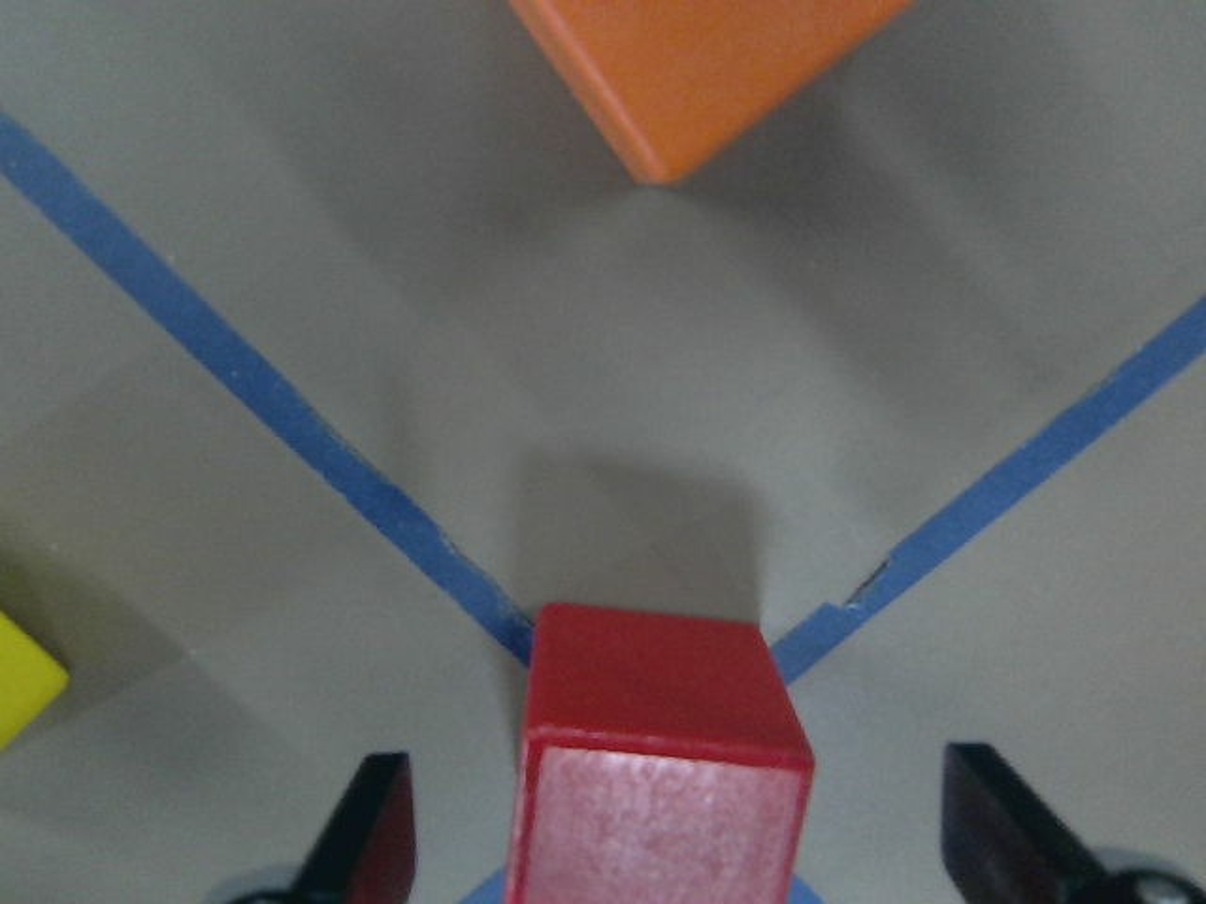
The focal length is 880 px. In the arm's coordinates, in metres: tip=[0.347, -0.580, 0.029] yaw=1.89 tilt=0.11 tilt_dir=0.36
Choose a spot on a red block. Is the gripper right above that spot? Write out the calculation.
Red block: at (668, 758)
Spot straight below the gripper: (671, 767)
Error right in the image: about -0.001 m
Error up in the image: about 0.010 m
Image right, in the arm's axes = (cos(yaw), sin(yaw)) = (cos(1.89), sin(1.89)) = (-0.314, 0.949)
Image up, in the arm's axes = (-sin(yaw), cos(yaw)) = (-0.949, -0.314)
Move = error right * image right + error up * image up = -0.001 * (-0.314, 0.949) + 0.010 * (-0.949, -0.314) = (-0.009, -0.004) m
Target = tip + move = (0.347, -0.580) + (-0.009, -0.004) = (0.338, -0.584) m
Length of the move = sqrt((-0.009)^2 + (-0.004)^2) = 0.010 m
Lined up (within 0.02 m)? 0.010 < 0.02, so yes
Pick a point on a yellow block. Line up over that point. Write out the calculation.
Yellow block: at (31, 677)
Spot straight below the gripper: (671, 767)
Error right in the image: about -0.132 m
Error up in the image: about 0.009 m
Image right, in the arm's axes = (cos(yaw), sin(yaw)) = (cos(1.89), sin(1.89)) = (-0.314, 0.949)
Image up, in the arm's axes = (-sin(yaw), cos(yaw)) = (-0.949, -0.314)
Move = error right * image right + error up * image up = -0.132 * (-0.314, 0.949) + 0.009 * (-0.949, -0.314) = (0.033, -0.128) m
Target = tip + move = (0.347, -0.580) + (0.033, -0.128) = (0.380, -0.708) m
Length of the move = sqrt(0.033^2 + (-0.128)^2) = 0.132 m
Already lined up (within 0.02 m)? 0.132 >= 0.02, so no
